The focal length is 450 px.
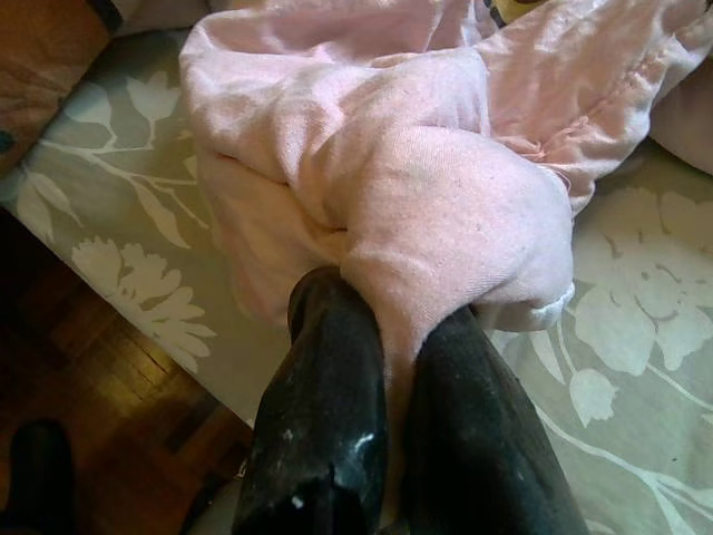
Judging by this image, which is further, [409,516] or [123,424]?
[123,424]

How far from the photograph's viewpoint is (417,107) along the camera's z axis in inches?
3.91

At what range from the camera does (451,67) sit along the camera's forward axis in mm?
115

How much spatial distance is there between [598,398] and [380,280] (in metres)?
0.239

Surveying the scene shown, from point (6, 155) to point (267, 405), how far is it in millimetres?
270

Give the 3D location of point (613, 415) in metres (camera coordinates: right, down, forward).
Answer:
(0.148, 0.085, 0.249)

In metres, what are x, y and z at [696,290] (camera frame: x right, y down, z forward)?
(0.208, 0.015, 0.265)

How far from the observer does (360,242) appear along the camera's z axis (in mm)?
73

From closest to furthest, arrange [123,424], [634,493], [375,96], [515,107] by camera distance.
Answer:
1. [375,96]
2. [515,107]
3. [634,493]
4. [123,424]

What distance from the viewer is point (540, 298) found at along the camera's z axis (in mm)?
84

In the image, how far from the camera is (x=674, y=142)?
0.838 ft

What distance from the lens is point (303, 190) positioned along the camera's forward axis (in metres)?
0.107

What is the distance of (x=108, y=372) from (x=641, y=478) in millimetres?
662

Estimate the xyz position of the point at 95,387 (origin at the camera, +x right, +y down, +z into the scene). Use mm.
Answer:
(-376, 178, 650)

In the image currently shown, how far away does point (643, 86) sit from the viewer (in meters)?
0.169

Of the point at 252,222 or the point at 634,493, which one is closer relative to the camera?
the point at 252,222

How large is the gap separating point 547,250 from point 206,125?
104 millimetres

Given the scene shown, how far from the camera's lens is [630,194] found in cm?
26.9

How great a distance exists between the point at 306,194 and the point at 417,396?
59mm

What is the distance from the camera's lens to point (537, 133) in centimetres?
18.1

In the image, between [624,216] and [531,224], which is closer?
[531,224]

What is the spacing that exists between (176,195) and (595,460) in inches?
10.85

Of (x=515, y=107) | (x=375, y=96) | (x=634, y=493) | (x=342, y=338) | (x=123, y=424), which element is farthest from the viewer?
(x=123, y=424)
